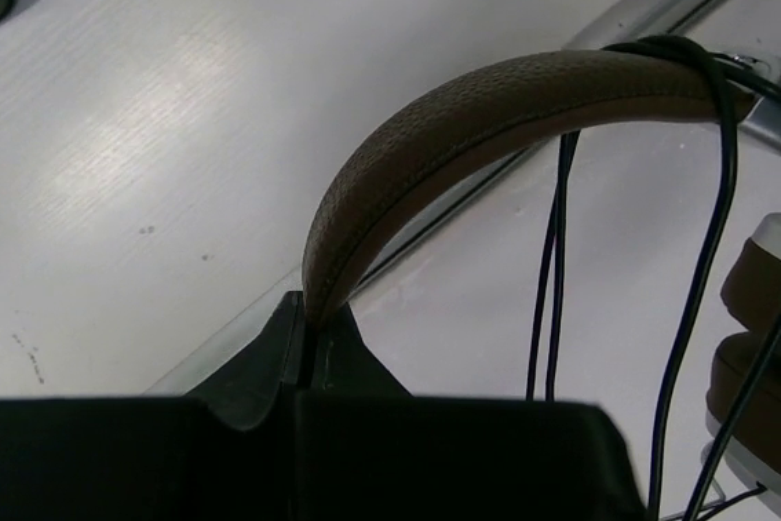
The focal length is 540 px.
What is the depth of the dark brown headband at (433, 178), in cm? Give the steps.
True size ≈ 8.0 cm
Endpoints: (306, 245), (660, 60)
Size in pixels = √((660 − 306)² + (245 − 60)²) = 399 px
Distance from the camera = focal length × true size ÷ size in pixels = 540 × 8.0 ÷ 399 = 10.8 cm
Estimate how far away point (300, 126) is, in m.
0.337
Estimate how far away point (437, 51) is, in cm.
33.4
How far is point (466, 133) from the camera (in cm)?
10.2
